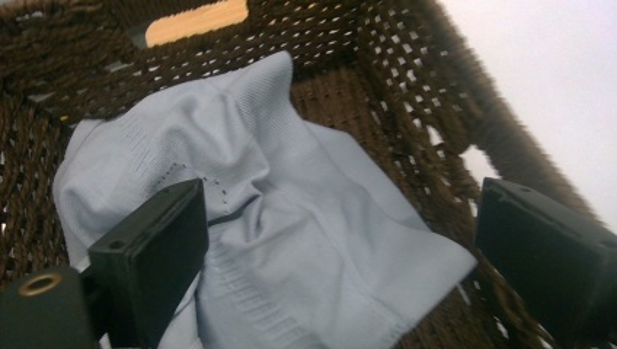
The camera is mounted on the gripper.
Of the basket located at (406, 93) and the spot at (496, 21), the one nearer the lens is the basket located at (406, 93).
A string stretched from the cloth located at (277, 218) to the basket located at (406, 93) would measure 0.120 m.
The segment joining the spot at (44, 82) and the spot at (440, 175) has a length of 0.264 m.
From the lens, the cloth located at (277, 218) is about 0.190 m away.
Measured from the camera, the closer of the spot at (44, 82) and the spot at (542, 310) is the spot at (542, 310).
